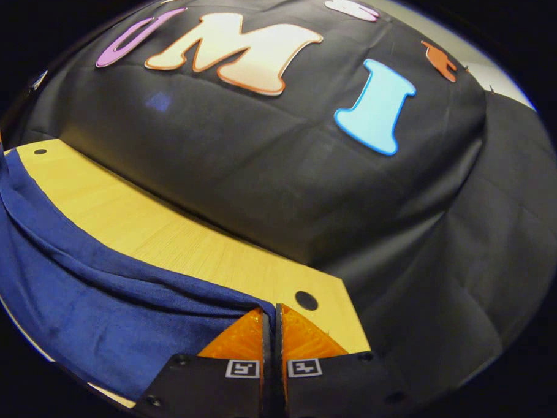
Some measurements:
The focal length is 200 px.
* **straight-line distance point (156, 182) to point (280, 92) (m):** 0.344
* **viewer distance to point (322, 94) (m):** 0.333
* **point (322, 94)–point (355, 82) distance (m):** 0.100
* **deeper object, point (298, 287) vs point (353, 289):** point (353, 289)
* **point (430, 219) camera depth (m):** 0.513
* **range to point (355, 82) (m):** 0.327
